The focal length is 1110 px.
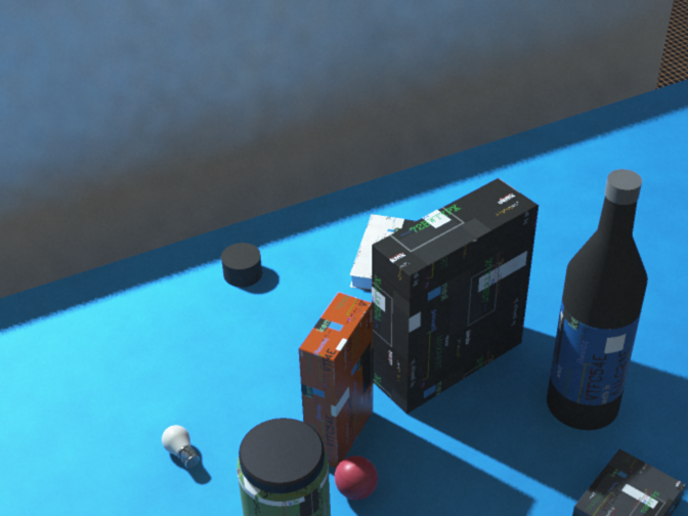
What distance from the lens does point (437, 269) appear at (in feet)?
3.516

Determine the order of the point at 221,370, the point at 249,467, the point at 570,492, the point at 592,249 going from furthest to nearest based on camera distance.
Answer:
the point at 221,370, the point at 570,492, the point at 592,249, the point at 249,467

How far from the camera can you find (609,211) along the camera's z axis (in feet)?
3.291

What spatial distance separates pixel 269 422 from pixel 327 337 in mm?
102

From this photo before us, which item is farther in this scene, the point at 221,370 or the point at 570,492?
the point at 221,370

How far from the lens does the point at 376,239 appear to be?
4.483ft

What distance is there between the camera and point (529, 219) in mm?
1128

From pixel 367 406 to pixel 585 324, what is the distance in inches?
9.65

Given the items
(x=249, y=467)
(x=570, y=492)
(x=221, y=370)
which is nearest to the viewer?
(x=249, y=467)

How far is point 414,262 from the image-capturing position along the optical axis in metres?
1.062

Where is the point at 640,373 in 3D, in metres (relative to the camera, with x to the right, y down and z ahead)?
(0.324, 0.126, 1.222)

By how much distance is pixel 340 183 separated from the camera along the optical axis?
5.443 feet

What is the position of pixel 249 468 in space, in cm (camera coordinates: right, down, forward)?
(-8.2, 18.3, 95.8)

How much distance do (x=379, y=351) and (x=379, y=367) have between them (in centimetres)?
2.4

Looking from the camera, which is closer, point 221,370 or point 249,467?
point 249,467

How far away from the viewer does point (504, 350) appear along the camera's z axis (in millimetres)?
1242

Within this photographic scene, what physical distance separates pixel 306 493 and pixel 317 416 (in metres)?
0.137

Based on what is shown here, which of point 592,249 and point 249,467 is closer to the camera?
point 249,467

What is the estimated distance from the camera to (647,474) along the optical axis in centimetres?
108.6

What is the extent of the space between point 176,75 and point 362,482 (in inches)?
24.13

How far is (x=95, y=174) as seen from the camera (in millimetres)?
1451

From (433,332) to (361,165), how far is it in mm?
573

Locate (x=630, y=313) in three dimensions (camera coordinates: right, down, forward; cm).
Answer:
(27.0, 5.3, 105.6)
